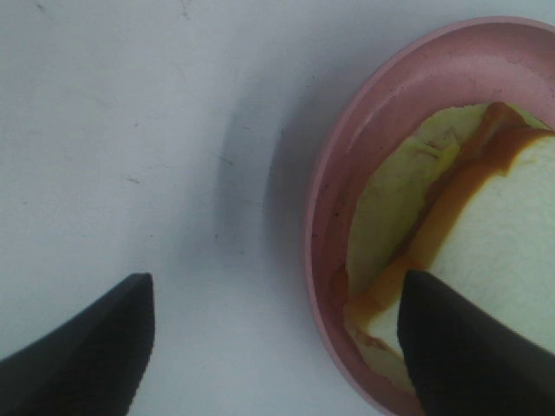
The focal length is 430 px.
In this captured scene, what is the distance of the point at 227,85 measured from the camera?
20.5 cm

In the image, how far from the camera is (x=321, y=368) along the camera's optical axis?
22.8 cm

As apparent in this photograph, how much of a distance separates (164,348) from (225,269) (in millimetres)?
46

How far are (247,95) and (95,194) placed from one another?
8.3 cm

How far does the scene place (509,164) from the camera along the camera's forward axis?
18.9 centimetres

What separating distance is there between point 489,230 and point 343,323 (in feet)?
0.263

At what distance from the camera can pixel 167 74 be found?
198 mm

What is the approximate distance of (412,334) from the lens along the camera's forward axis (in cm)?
11.3

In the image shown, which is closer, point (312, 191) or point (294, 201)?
point (312, 191)

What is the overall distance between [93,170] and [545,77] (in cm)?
23.4

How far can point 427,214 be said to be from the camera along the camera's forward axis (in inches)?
7.80

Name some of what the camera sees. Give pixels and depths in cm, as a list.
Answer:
- pink plate (323, 217): 21.5 cm
- sandwich (490, 252): 19.0 cm

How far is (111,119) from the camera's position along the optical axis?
0.194m

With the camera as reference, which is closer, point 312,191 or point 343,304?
point 312,191

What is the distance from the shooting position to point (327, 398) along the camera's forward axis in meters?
0.230

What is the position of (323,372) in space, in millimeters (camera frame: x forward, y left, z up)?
(228, -24, -95)

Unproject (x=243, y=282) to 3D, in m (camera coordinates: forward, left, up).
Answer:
(0.215, 0.017, -0.045)

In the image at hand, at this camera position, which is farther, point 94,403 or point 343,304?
point 343,304
